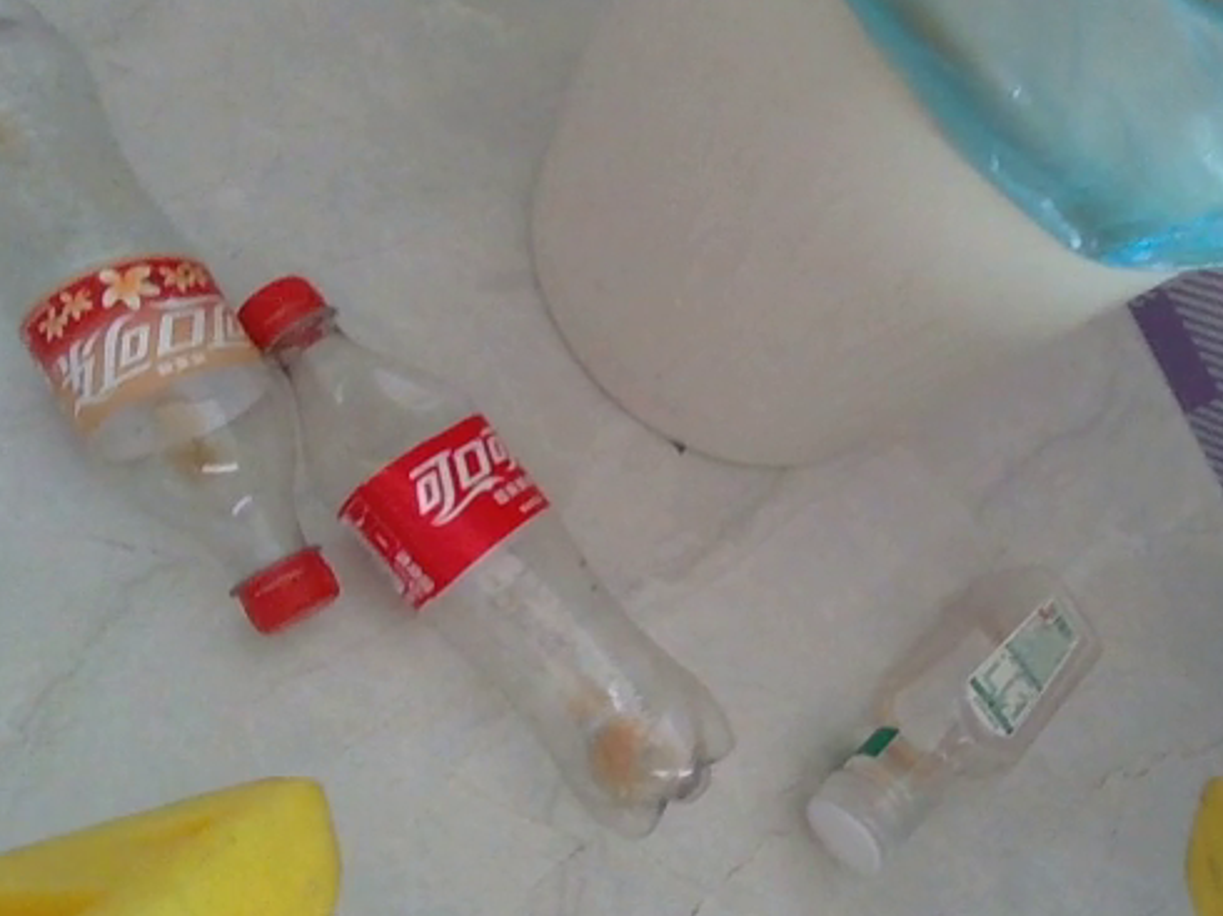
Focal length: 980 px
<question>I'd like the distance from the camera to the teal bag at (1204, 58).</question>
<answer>210 mm</answer>
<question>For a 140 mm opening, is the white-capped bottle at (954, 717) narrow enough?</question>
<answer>yep</answer>
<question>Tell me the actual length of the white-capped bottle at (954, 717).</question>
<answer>159 mm</answer>
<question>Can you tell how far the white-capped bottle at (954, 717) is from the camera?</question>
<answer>420 mm</answer>
